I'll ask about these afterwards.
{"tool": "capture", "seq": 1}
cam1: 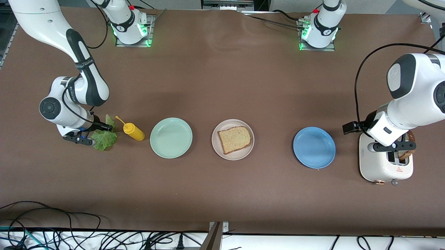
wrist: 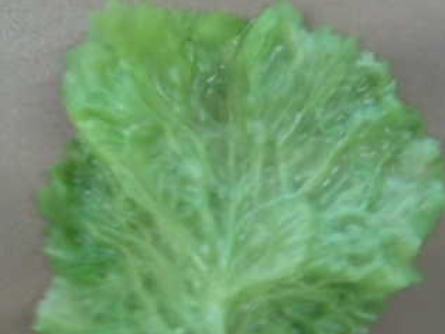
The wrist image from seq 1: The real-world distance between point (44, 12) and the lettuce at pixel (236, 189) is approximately 7 centimetres.
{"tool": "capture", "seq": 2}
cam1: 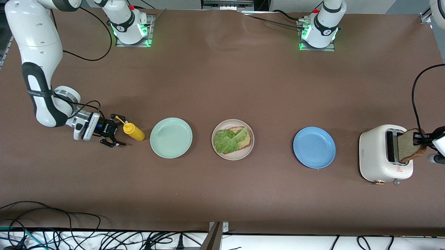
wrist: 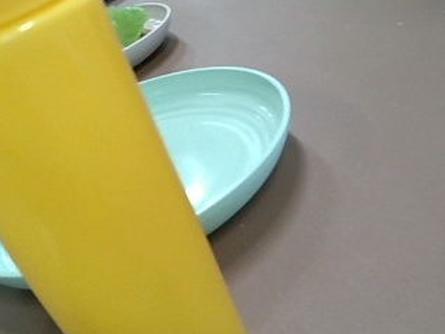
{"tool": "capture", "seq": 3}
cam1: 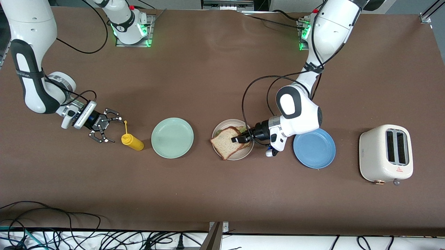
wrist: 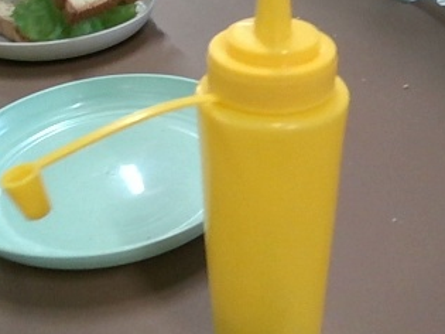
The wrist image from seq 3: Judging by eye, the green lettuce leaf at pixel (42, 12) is 52 centimetres from the camera.
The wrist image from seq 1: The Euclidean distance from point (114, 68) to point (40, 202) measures 5 centimetres.
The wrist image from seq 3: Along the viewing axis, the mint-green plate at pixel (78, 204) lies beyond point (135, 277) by 4 centimetres.
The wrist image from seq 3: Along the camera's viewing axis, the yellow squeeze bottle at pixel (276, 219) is 17 centimetres out.
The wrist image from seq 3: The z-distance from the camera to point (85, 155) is 38 centimetres.
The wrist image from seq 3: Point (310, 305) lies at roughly 20 centimetres from the camera.
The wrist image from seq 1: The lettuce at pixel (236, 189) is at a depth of 14 centimetres.
